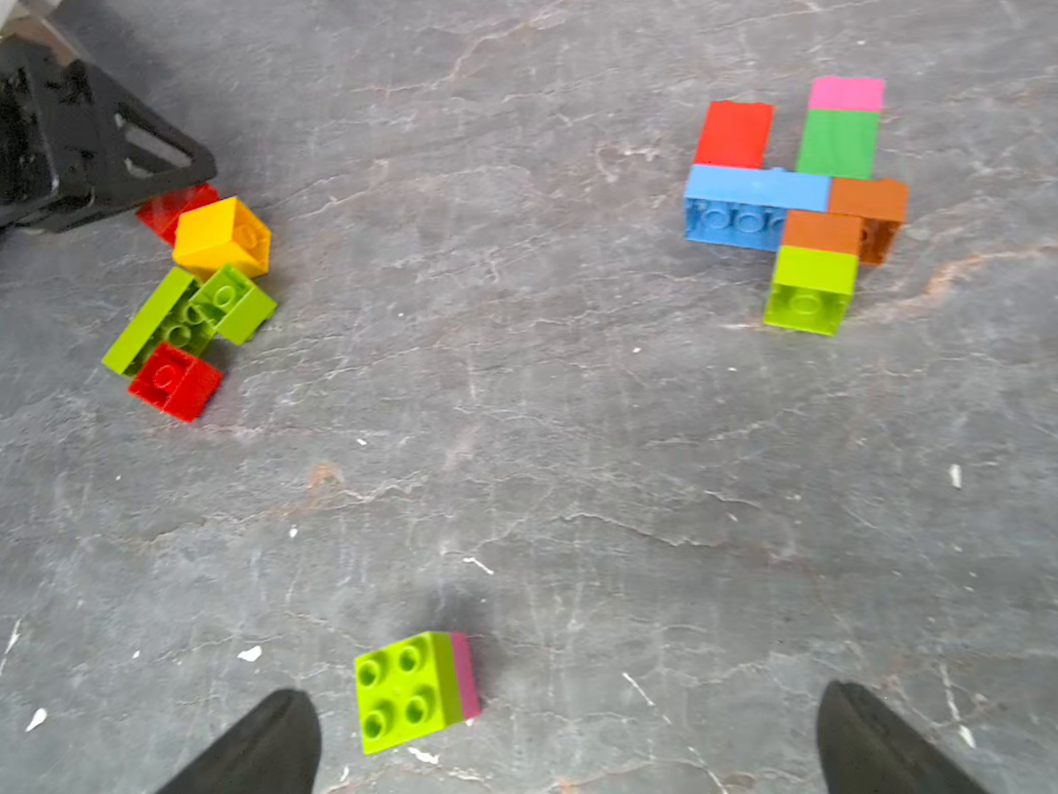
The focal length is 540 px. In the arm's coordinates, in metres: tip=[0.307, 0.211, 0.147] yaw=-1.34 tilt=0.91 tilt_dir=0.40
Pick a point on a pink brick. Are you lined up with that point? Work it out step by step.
Pink brick: pixel (836, 91)
Where the gripper would land, going straight down: (643, 691)
Offset right in the image ≈ 0.111 m
Offset up in the image ≈ 0.247 m
Image right, in the arm's axes = (cos(yaw), sin(yaw)) = (cos(-1.34), sin(-1.34)) = (0.229, -0.973)
Image up, in the arm's axes = (-sin(yaw), cos(yaw)) = (0.973, 0.229)
Move = offset right × image right + offset up × image up = 0.111 × (0.229, -0.973) + 0.247 × (0.973, 0.229) = (0.266, -0.051) m
Goal = tip + move = (0.307, 0.211) + (0.266, -0.051) = (0.573, 0.160) m
Length of the move = √(0.266² + (-0.051)²) = 0.271 m
Lined up (within 0.02 m)? 0.271 ≥ 0.02, so no
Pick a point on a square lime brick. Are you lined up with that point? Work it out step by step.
Square lime brick: pixel (815, 275)
Where the gripper would land, going straight down: (643, 691)
Offset right in the image ≈ 0.084 m
Offset up in the image ≈ 0.150 m
Image right, in the arm's axes = (cos(yaw), sin(yaw)) = (cos(-1.34), sin(-1.34)) = (0.229, -0.973)
Image up, in the arm's axes = (-sin(yaw), cos(yaw)) = (0.973, 0.229)
Move = offset right × image right + offset up × image up = 0.084 × (0.229, -0.973) + 0.150 × (0.973, 0.229) = (0.165, -0.047) m
Goal = tip + move = (0.307, 0.211) + (0.165, -0.047) = (0.472, 0.164) m
Length of the move = √(0.165² + (-0.047)²) = 0.172 m
Lined up (within 0.02 m)? 0.172 ≥ 0.02, so no
